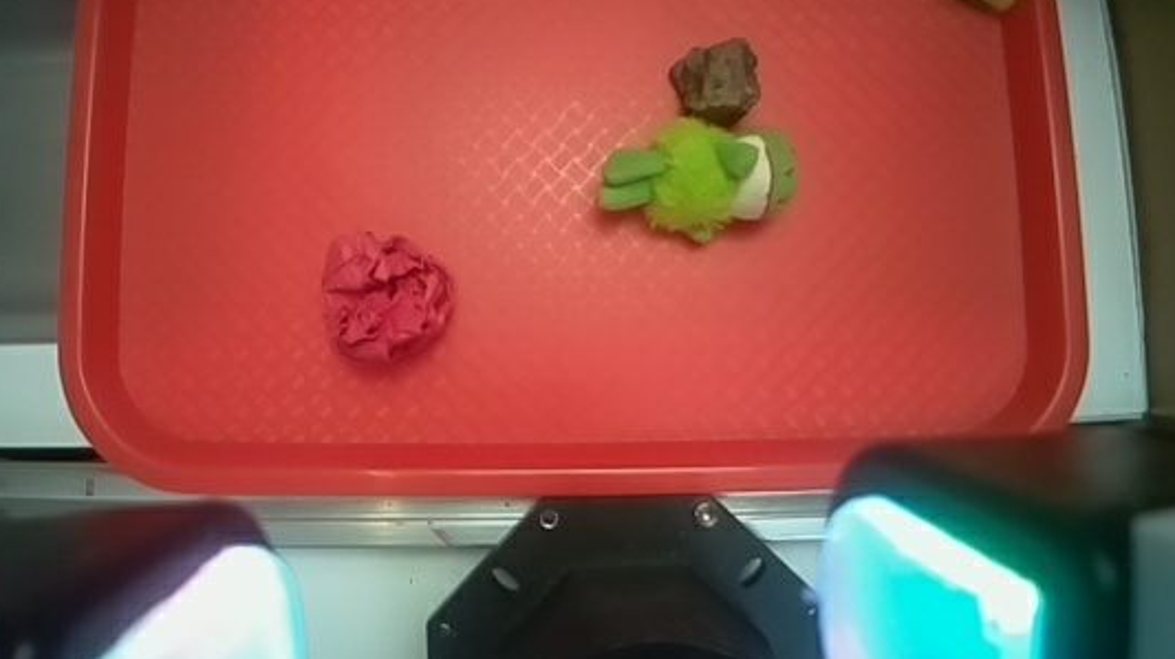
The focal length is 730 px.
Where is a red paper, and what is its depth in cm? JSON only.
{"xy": [389, 294], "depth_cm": 26.8}
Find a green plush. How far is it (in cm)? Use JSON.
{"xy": [695, 179], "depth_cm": 26.2}
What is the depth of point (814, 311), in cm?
29.5
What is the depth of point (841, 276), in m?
0.30
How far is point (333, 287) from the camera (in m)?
0.27
